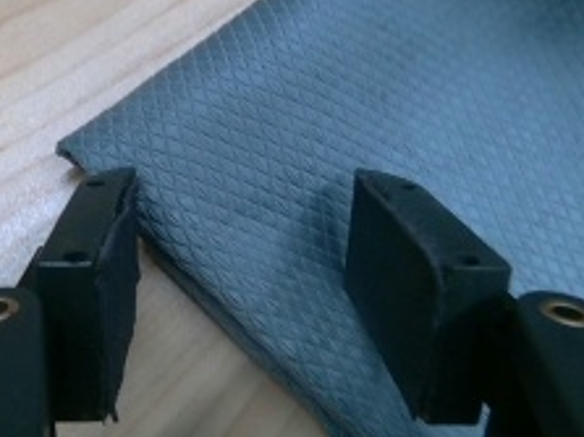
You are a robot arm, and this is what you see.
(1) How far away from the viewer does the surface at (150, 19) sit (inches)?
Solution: 5.0 inches
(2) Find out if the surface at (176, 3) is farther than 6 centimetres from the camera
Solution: yes
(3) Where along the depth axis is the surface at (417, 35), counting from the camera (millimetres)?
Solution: 135 millimetres
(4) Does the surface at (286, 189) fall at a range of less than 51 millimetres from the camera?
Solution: no
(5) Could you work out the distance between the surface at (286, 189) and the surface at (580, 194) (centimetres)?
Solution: 6.8 centimetres
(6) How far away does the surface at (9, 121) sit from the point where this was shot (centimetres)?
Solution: 11.2 centimetres
